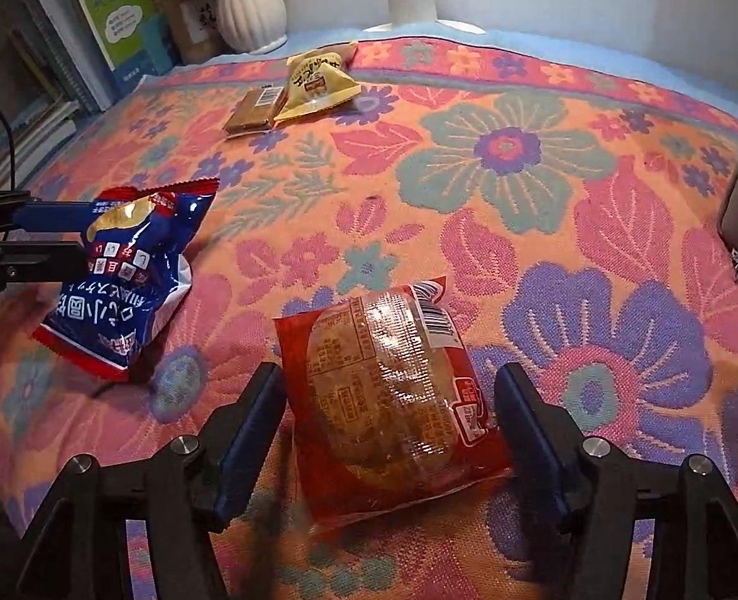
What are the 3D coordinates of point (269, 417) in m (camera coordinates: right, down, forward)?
(-0.028, 0.033, 0.103)

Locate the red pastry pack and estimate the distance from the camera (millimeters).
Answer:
(388, 401), 100 millimeters

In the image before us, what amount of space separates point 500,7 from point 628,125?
0.816 feet

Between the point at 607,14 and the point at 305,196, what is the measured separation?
378 millimetres

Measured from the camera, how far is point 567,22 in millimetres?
297

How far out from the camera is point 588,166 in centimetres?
17.7

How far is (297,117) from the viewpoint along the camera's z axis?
26.3cm

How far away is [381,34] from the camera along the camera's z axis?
286mm

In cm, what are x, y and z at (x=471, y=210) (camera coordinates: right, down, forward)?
(4.9, -4.2, 17.6)

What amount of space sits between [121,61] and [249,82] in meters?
0.31

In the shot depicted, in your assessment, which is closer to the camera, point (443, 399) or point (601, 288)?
point (443, 399)

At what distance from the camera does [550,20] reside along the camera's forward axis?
1.001 feet

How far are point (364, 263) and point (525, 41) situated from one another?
337 mm

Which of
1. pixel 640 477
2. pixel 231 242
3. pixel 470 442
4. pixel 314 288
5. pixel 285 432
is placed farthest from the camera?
pixel 231 242

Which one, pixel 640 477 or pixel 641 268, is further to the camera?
pixel 641 268

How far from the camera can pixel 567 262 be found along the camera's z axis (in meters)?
0.15

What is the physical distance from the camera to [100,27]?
35.3 cm

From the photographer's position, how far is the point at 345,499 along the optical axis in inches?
3.95
